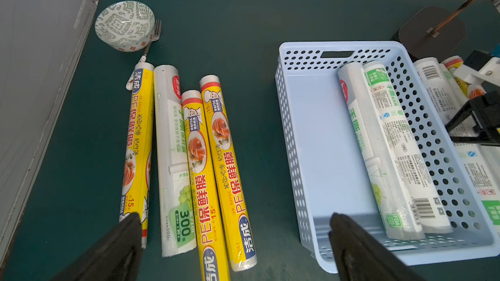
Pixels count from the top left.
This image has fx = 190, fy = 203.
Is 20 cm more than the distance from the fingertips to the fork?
No.
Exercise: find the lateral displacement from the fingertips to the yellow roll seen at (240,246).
Right 0.2 cm.
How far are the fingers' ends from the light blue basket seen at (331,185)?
Approximately 30.6 cm.
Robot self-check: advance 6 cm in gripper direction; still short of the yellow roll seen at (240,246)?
Yes.
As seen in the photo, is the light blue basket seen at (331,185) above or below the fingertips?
Above.
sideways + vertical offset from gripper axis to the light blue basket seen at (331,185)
Right 16.4 cm / down 17.1 cm.
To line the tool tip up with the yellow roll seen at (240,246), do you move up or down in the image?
Down.
